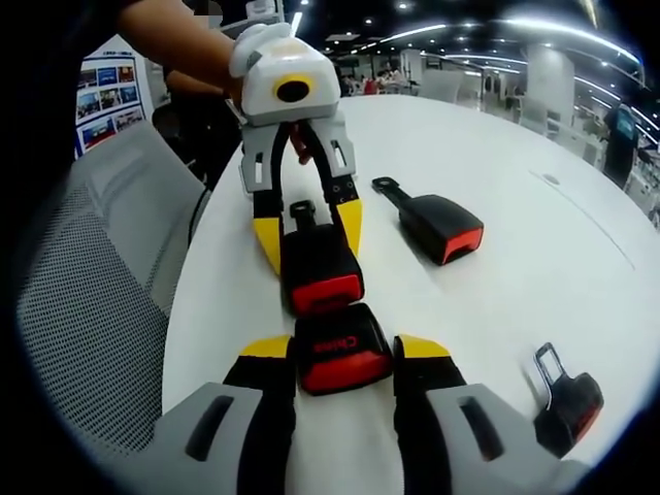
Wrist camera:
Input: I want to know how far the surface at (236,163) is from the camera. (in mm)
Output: 471 mm
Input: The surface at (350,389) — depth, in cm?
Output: 10.1 cm
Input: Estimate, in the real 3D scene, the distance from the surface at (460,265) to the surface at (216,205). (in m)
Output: 0.340 m
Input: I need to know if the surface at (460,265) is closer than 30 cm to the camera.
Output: yes
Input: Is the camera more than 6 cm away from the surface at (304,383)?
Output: yes
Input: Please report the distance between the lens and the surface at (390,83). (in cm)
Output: 380.0 cm
